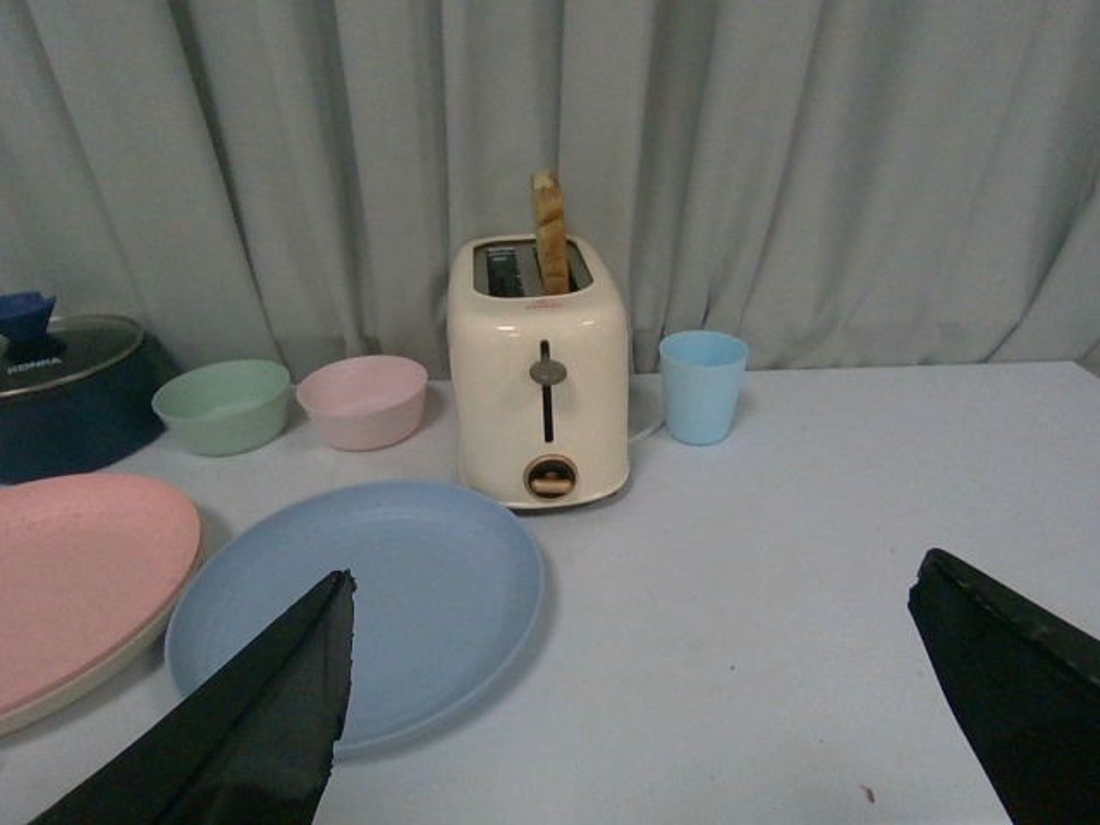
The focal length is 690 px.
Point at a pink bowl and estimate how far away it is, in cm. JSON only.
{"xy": [380, 391], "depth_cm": 67.7}
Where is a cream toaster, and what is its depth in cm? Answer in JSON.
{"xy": [540, 361], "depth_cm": 45.6}
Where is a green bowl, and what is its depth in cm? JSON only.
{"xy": [246, 420], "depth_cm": 60.4}
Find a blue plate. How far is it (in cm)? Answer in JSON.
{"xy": [444, 566], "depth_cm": 48.0}
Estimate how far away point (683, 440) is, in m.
0.617
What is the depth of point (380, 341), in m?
0.688
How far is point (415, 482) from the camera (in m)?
0.530
